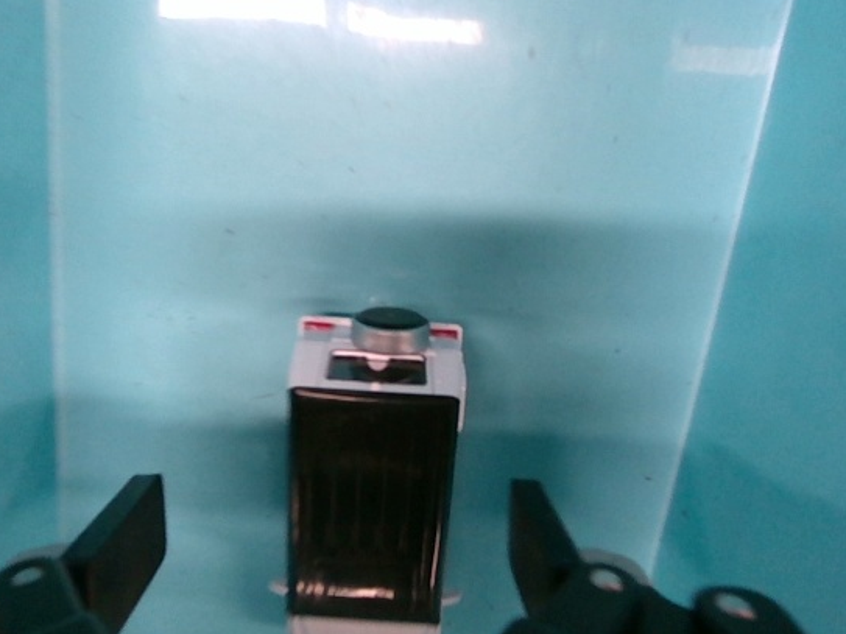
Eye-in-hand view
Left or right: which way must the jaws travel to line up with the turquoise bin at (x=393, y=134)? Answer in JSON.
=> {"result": "right"}
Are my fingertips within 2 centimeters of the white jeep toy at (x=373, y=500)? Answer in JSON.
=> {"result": true}
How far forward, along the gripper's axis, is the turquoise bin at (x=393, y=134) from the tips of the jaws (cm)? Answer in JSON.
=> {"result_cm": 3}
